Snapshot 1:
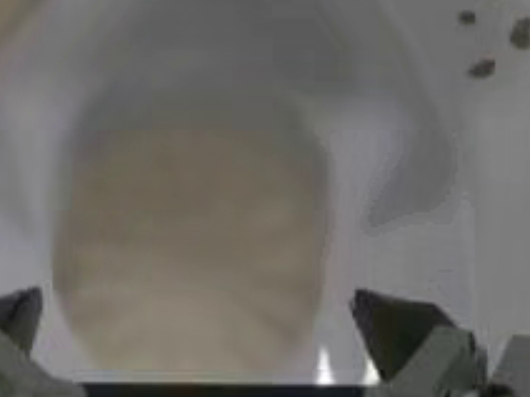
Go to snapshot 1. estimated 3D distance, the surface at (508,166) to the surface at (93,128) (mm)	140
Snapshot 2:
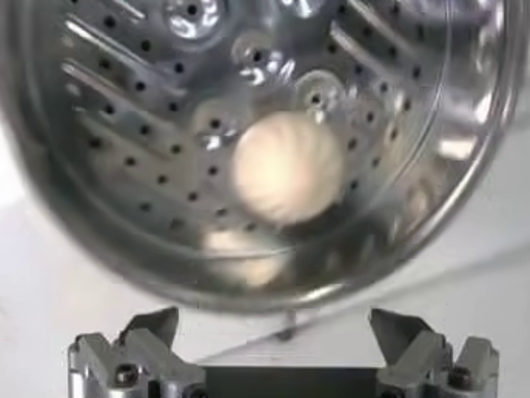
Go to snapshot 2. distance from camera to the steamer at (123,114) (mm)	330
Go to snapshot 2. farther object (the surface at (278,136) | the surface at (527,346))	surface at (527,346)
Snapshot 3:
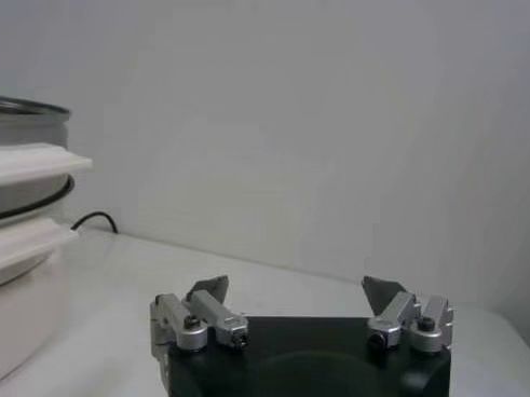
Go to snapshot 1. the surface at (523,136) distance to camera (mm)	287
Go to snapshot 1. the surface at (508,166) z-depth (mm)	287
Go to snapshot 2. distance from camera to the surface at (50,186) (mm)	284
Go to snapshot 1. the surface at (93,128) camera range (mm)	249
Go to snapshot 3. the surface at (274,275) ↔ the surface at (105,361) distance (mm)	270
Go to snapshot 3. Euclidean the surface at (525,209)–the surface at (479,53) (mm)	227
